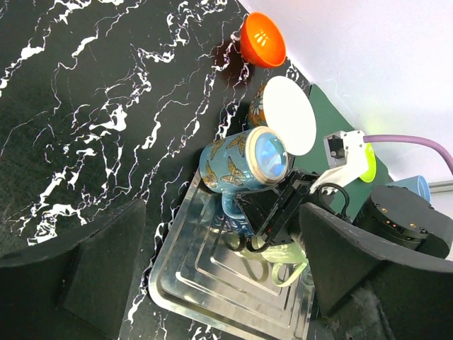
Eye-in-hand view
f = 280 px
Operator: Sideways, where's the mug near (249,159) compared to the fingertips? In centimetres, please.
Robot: 2.9 centimeters to the right.
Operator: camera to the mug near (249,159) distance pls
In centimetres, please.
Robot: 35.2 centimeters.
